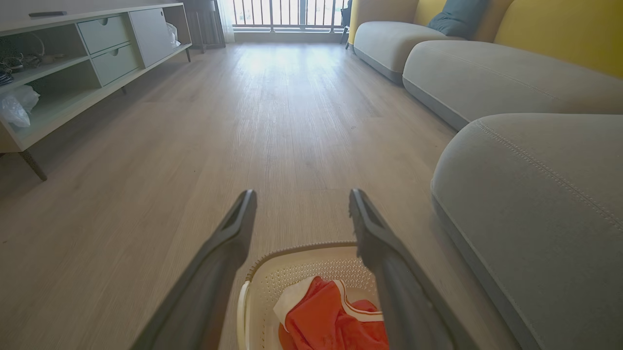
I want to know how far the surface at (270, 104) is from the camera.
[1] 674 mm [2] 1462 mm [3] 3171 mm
[2]
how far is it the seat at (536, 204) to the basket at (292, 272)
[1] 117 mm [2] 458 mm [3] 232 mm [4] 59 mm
[2]
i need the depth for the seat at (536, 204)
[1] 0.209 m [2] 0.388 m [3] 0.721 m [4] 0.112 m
[2]
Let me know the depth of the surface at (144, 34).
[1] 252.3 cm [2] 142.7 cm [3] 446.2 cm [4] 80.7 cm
[2]
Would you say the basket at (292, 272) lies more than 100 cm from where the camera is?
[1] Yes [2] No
[2]
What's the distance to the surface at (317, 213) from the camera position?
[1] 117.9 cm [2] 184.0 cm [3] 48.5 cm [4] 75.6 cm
[4]
